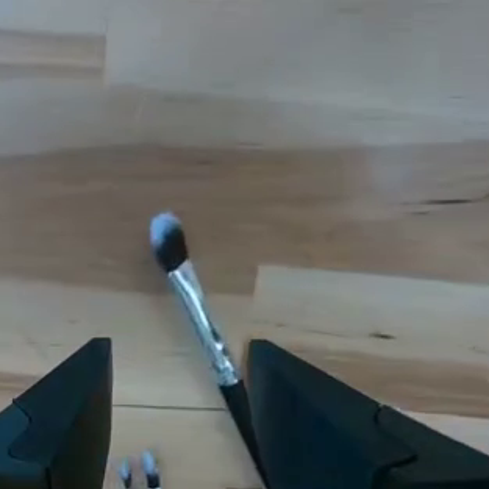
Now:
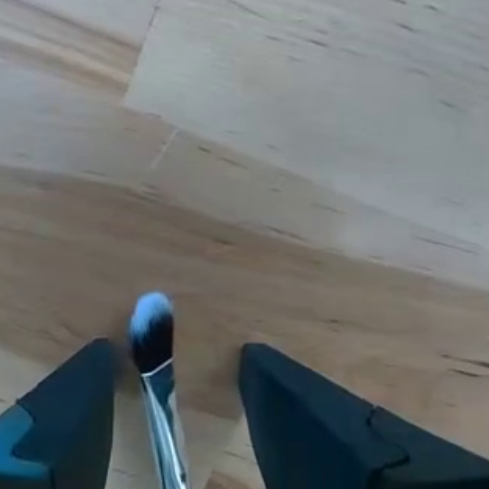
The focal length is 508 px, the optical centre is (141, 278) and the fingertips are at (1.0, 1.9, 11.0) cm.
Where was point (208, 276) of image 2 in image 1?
[201, 190]
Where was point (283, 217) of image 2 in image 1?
[247, 133]
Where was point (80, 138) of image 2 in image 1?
[78, 117]
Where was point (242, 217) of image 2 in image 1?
[216, 141]
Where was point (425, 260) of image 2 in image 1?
[364, 134]
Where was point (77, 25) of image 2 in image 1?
[47, 37]
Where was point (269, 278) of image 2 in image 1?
[248, 180]
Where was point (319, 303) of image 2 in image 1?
[291, 189]
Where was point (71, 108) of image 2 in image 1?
[65, 97]
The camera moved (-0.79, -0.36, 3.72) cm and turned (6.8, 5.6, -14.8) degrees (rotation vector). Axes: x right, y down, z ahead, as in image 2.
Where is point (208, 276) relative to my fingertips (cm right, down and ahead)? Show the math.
Match in image 1: (201, 190)
Lens distortion: small
Corrected for the turn = (201, 190) rotated by (-6.8, -5.6, 14.8) degrees = (164, 262)
Shift in x = 164 - 208 = -44 px
Pixels from centre = 164 - 141 = 23 px
Depth = (focal length × move right - pixels from centre × move ahead) / shift = (508 × (-0.79) - 23 × 3.72) / (-44) = (-401.32 - 85.56) / (-44) = -486.88 / (-44) = 11.1 cm
Right of the camera = (x - centre x) × depth / focal length = (208 - 141) × 11.1 / 508 = 1.5 cm
Down from the camera = (y - centre y) × depth / focal length = (276 - 278) × 11.1 / 508 = 0.0 cm
Offset = (right, down, depth) - fingertips = (1.5, 0.0, 11.1) - (1.0, 1.9, 11.0) = (0.5, -1.9, 0.1) cm
Between the fingers? maybe
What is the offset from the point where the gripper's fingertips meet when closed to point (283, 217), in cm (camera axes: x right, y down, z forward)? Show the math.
Match in image 1: (247, 133)
Lens distortion: small
Corrected for the turn = (247, 133) rotated by (-6.8, -5.6, 14.8) degrees = (219, 222)
Shift in x = 219 - 283 = -64 px
Pixels from centre = 219 - 141 = 78 px
Depth = (focal length × move right - pixels from centre × move ahead) / shift = (508 × (-0.79) - 78 × 3.72) / (-64) = (-401.32 - 290.16) / (-64) = -691.48 / (-64) = 10.8 cm
Right of the camera = (x - centre x) × depth / focal length = (283 - 141) × 10.8 / 508 = 3.0 cm
Down from the camera = (y - centre y) × depth / focal length = (217 - 278) × 10.8 / 508 = -1.3 cm
Offset = (right, down, depth) - fingertips = (3.0, -1.3, 10.8) - (1.0, 1.9, 11.0) = (2.0, -3.2, -0.2) cm
Between the fingers? no
